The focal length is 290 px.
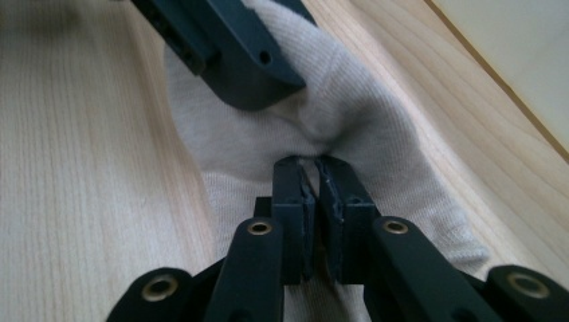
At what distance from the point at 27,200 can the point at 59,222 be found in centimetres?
1.8

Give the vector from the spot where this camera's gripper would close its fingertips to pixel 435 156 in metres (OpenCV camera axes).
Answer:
(0.055, -0.008, 0.010)

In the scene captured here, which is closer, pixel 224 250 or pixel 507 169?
pixel 224 250

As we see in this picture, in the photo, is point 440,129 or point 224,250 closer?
point 224,250

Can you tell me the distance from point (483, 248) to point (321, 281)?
57 millimetres

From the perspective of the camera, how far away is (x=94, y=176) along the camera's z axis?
0.119 meters

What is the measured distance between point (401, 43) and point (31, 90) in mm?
186

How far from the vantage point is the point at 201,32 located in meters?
0.064

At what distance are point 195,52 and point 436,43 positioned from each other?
13.7 centimetres

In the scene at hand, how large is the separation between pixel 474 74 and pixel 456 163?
0.053 meters

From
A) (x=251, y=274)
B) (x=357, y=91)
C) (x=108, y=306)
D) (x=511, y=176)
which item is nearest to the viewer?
(x=251, y=274)

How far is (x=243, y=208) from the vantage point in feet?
0.327

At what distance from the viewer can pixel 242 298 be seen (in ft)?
0.144

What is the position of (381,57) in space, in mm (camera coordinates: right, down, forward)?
(50, -53, 148)

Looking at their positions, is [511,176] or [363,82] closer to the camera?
[363,82]

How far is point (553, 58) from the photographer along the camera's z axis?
4.39 inches

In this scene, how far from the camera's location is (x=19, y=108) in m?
0.135

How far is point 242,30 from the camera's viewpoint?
2.43 inches

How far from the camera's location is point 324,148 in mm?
89

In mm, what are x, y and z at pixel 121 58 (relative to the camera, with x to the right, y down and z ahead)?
(-83, -53, 148)

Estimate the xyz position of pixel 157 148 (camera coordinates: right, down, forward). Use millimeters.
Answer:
(-54, -5, 125)

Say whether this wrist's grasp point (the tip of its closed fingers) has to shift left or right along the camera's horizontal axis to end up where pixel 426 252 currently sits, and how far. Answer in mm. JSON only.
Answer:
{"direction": "right", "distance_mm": 17}

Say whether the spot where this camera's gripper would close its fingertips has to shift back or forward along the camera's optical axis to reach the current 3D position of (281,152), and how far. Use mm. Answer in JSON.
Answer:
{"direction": "back", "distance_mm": 21}

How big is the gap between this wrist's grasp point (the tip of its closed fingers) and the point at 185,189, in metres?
0.048

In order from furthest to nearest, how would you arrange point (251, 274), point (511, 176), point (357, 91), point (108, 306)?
point (511, 176) > point (108, 306) > point (357, 91) > point (251, 274)

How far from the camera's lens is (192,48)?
0.064 m

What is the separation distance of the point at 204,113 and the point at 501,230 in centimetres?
11.7
